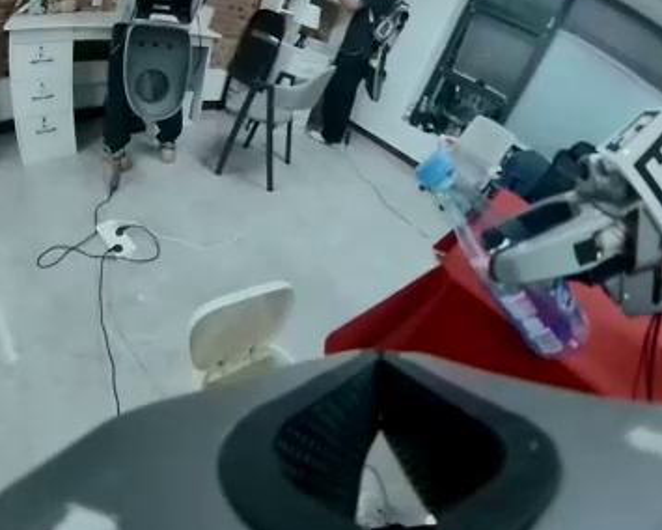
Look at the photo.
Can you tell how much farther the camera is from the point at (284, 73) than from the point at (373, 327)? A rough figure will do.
1.1 m
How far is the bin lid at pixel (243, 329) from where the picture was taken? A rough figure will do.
0.5 m
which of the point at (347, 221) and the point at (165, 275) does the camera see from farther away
the point at (347, 221)
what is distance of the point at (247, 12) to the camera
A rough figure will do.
1.8 m
